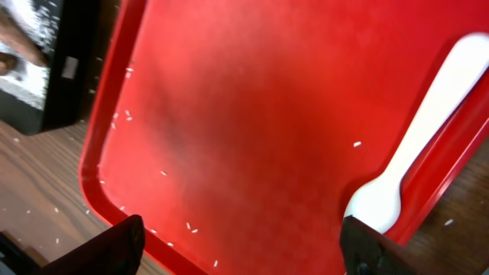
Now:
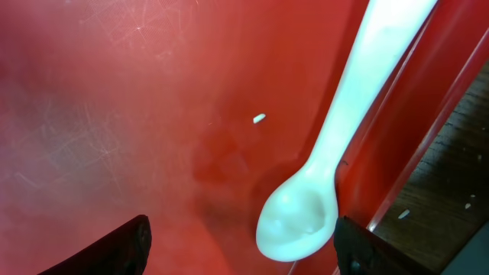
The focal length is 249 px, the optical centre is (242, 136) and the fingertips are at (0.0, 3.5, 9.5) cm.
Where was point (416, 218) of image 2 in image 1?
[458, 227]
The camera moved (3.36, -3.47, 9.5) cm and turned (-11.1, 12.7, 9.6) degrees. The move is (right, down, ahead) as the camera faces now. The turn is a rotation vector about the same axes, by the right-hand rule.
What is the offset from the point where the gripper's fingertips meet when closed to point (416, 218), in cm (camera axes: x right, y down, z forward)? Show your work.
Match in image 1: (458, 227)
Lens distortion: small
Corrected for the turn = (458, 227) rotated by (11.1, -12.7, -9.6) degrees = (377, 140)
Shift in y = 140 - 218 = -78 px
Pixels from centre = 140 - 136 = 4 px
Depth = (focal length * move down - pixels from centre * move ahead) / shift = (249 * (-3.47) - 4 * 9.5) / (-78) = (-864.03 - 38) / (-78) = -902.03 / (-78) = 11.6 cm
Right of the camera = (x - centre x) * depth / focal length = (416 - 242) * 11.6 / 249 = 8.1 cm
Down from the camera = (y - centre y) * depth / focal length = (218 - 136) * 11.6 / 249 = 3.8 cm
From the fingertips = (right, down, depth) - fingertips = (8.1, 3.8, 11.6) - (0.0, 3.5, 9.5) = (8.1, 0.3, 2.1) cm
Between the fingers? no
